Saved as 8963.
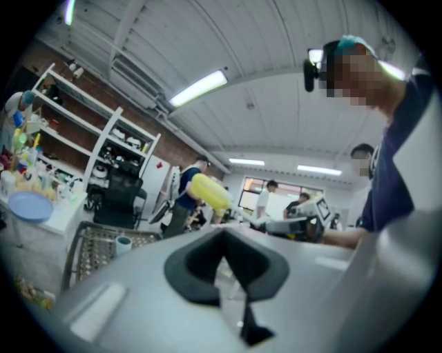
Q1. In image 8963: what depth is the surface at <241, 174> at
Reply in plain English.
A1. The surface at <241, 174> is at a depth of 4.83 meters.

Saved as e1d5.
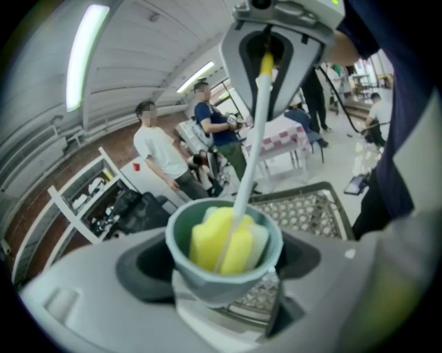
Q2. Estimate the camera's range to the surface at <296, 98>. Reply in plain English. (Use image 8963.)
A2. The camera sees the surface at <296, 98> at a depth of 1.14 meters.

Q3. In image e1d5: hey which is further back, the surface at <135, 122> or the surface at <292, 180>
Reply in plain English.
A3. In terms of distance to the camera, between the surface at <135, 122> and the surface at <292, 180> the larger belongs to the surface at <135, 122>.

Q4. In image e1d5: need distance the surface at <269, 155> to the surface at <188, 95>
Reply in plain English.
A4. The real-world distance between the surface at <269, 155> and the surface at <188, 95> is approximately 4.23 meters.

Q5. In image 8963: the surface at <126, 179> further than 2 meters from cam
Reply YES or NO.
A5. NO

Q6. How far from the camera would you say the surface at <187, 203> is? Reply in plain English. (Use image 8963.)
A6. Looking through the camera, the surface at <187, 203> is about 1.25 meters away.

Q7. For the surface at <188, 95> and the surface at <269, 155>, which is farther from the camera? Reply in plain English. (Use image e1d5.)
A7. Checking the surface at <188, 95> against the surface at <269, 155>, the farther from the camera turns out to be the surface at <188, 95>.

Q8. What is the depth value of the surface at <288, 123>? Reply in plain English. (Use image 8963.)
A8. From where the picture was taken, the surface at <288, 123> is about 1.67 meters away.

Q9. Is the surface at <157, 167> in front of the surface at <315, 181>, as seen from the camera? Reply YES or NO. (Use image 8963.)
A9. YES

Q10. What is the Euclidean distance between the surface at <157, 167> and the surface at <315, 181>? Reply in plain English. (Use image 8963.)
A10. Straight-line distance, the surface at <157, 167> to the surface at <315, 181>: 5.09 meters.

